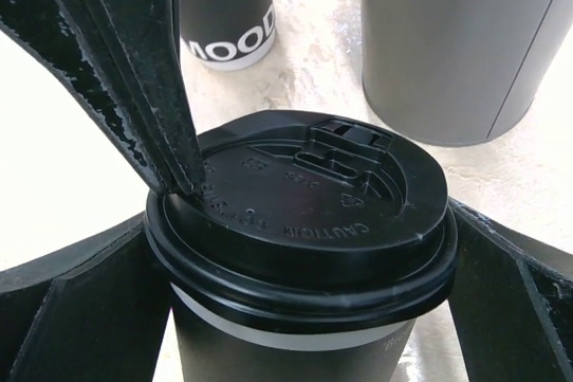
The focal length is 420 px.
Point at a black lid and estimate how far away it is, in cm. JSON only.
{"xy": [319, 228], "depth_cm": 9.7}
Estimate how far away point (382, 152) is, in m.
0.133
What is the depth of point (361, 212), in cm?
10.7
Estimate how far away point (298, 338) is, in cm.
9.3
